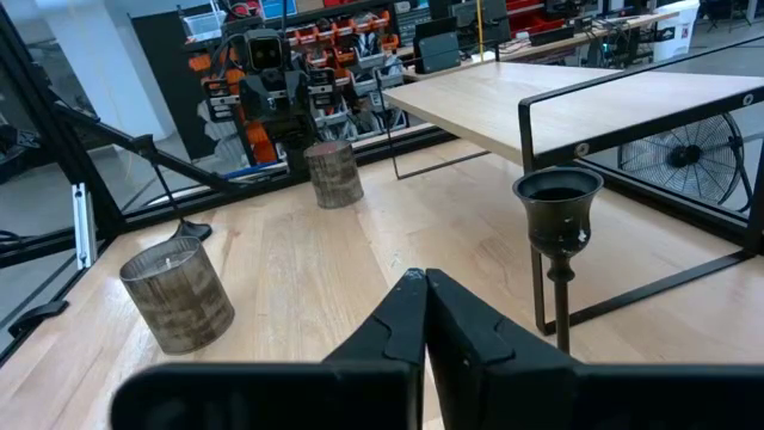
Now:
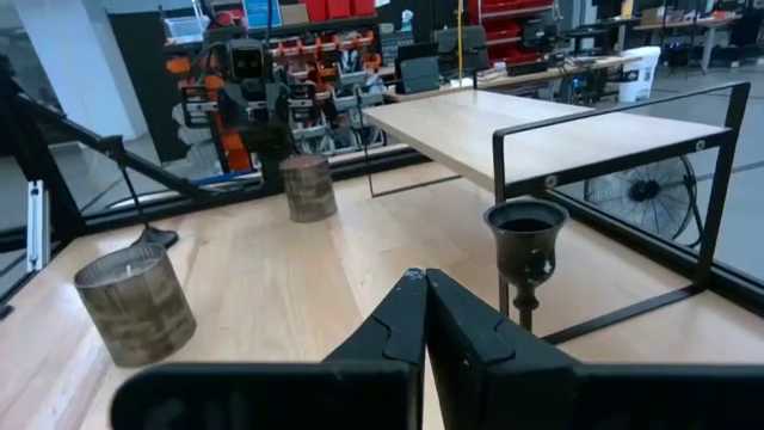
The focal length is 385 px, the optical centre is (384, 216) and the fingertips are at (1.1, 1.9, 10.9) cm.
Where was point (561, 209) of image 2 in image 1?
[596, 175]
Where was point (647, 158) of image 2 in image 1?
[687, 118]
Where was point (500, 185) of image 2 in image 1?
[529, 157]
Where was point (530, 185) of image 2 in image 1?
[560, 155]
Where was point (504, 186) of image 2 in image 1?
[532, 158]
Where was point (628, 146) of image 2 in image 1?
[665, 106]
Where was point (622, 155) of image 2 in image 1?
[659, 117]
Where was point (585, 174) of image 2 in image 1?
[619, 140]
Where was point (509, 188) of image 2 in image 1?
[538, 159]
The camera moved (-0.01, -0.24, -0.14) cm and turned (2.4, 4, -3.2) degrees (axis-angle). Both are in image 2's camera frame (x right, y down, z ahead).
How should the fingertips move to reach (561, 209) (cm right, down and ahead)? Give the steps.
Match in image 1: (596, 175)
Lens distortion: small
Corrected for the turn = (596, 175) rotated by (-2.4, -4, 3.2) degrees = (563, 203)
Parallax in y = 203 - 209 = -6 px, too small to triangulate
Depth by eye ~ 16.0 cm
Right of the camera = (x - centre x) * depth / focal length = (561 - 384) * 16.0 / 385 = 7.4 cm
Down from the camera = (y - centre y) * depth / focal length = (209 - 216) * 16.0 / 385 = -0.3 cm
Offset = (right, down, depth) - fingertips = (7.4, -0.3, 16.0) - (1.1, 1.9, 10.9) = (6.3, -2.2, 5.1) cm
Between the fingers? no
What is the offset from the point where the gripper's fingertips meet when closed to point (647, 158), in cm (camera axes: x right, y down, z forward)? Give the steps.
Match in image 1: (687, 118)
Lens distortion: small
Corrected for the turn = (687, 118) rotated by (-2.4, -4, 3.2) degrees = (648, 155)
Parallax in y = 155 - 158 = -3 px, too small to triangulate
Depth by eye ~ 27.6 cm
Right of the camera ~ 19.1 cm
Down from the camera ~ -4.2 cm
Offset = (right, down, depth) - fingertips = (19.1, -4.2, 27.6) - (1.1, 1.9, 10.9) = (18.0, -6.1, 16.7) cm
Between the fingers? no
